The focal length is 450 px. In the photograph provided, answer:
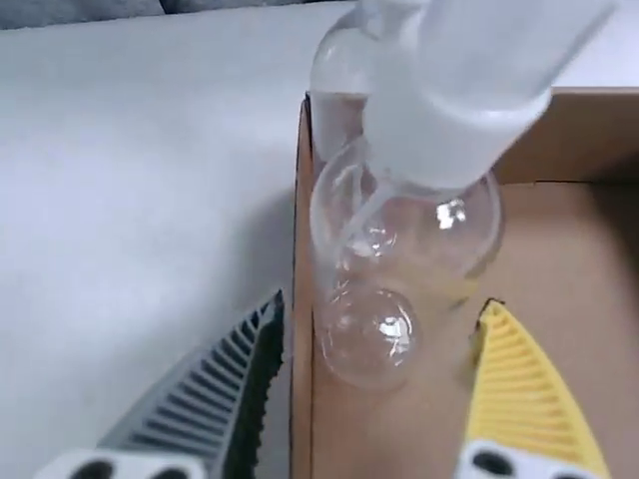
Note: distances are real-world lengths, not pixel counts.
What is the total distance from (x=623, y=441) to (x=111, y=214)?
23.0 centimetres

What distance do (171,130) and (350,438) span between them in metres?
0.181

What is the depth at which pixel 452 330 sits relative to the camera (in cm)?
18.4

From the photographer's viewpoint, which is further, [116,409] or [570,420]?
[116,409]

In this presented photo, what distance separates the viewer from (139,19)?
0.297 meters

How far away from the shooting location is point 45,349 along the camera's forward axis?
17.7cm

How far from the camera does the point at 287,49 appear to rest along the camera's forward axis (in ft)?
0.941

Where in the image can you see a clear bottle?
(400, 224)

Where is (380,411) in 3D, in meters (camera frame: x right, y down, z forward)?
(0.022, 0.063, 0.166)

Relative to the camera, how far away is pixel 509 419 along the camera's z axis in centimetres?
9.2

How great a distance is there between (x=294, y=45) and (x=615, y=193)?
0.665 feet

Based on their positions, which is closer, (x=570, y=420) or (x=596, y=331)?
(x=570, y=420)

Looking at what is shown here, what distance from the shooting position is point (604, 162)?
0.688 ft

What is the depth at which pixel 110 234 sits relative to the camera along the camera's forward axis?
0.208 metres

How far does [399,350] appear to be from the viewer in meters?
0.178

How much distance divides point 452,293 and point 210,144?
0.477 feet

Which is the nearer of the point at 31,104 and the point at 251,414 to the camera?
the point at 251,414

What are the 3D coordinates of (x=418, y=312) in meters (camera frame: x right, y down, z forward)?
(0.041, 0.030, 0.187)
